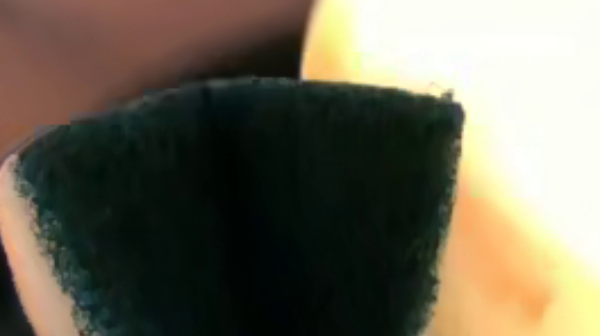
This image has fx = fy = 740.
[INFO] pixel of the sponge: x=242, y=273
